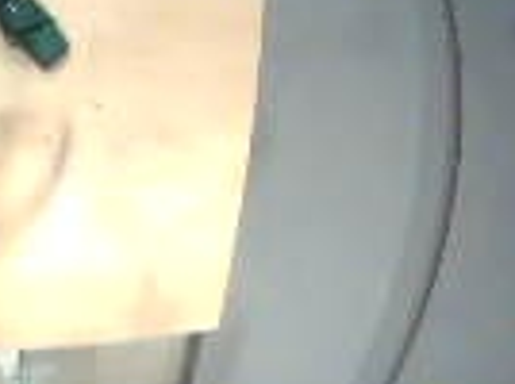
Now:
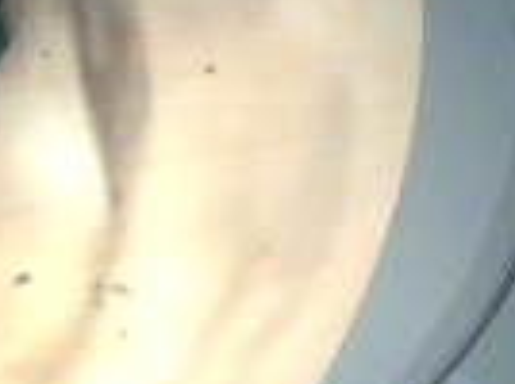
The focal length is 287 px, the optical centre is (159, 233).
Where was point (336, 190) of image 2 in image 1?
[185, 119]
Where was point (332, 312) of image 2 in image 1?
[201, 209]
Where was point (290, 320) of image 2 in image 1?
[166, 184]
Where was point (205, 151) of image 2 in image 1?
[128, 81]
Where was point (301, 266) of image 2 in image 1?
[169, 149]
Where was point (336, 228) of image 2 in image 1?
[188, 140]
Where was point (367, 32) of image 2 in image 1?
[201, 64]
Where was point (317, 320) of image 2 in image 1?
[188, 204]
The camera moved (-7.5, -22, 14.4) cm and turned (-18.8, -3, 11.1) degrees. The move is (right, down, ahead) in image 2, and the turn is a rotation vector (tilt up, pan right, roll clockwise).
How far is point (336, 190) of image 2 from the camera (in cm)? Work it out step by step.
Match in image 1: (185, 119)
Lens distortion: too large to triangulate
Depth ~ 12.4 cm
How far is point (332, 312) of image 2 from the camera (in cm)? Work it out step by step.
Match in image 1: (201, 209)
Lens distortion: too large to triangulate
Depth ~ 19.3 cm
